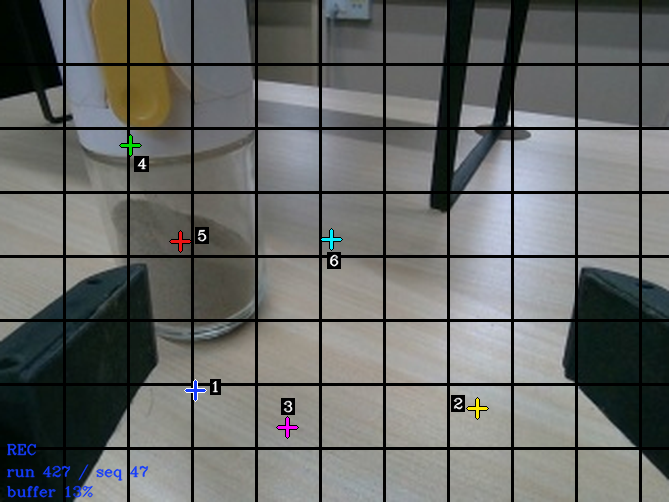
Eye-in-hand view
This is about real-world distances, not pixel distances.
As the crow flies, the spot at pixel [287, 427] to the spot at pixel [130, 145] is 0.115 m.
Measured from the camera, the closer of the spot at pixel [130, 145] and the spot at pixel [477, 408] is the spot at pixel [130, 145].
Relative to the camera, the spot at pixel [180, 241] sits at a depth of 0.174 m.
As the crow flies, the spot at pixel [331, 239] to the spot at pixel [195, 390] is 0.133 m.
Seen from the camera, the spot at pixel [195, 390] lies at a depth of 0.181 m.
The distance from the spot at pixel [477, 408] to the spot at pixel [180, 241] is 0.132 m.
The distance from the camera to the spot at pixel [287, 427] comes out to 0.168 m.
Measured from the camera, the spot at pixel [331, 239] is 0.285 m away.
